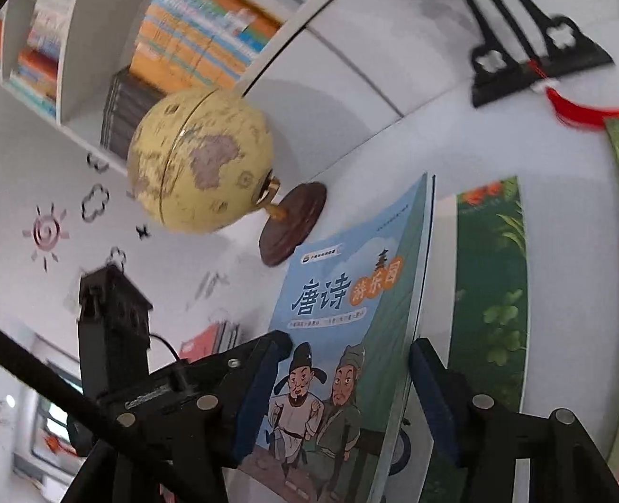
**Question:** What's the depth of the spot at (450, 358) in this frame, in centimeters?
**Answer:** 12.8cm

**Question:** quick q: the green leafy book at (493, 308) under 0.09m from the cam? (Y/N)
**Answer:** N

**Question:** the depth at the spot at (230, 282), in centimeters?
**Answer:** 53.4cm

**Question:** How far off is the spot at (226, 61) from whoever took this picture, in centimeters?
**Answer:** 36.8cm

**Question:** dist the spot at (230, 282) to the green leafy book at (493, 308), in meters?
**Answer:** 0.477m

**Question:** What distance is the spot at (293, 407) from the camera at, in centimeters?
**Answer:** 17.3cm

